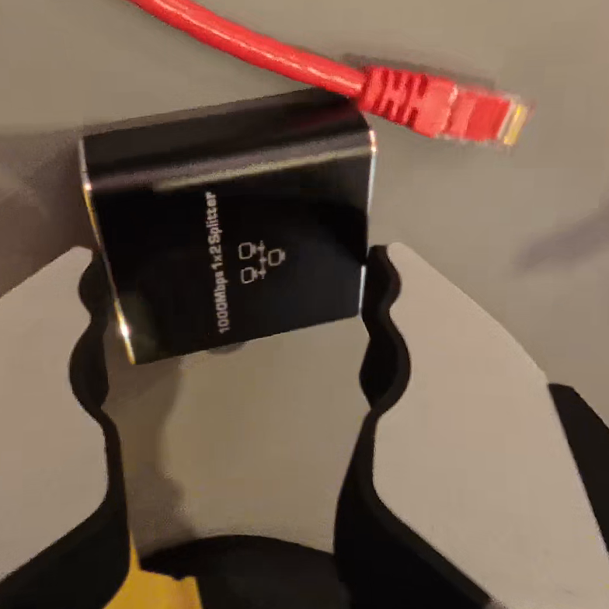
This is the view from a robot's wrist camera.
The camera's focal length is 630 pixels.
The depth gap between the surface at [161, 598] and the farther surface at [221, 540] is 2 inches.
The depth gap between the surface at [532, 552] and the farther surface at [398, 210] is 4 inches.
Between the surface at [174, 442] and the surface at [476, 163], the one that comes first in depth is the surface at [476, 163].
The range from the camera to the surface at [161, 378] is 7 inches.
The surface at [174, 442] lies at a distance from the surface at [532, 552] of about 6 inches.
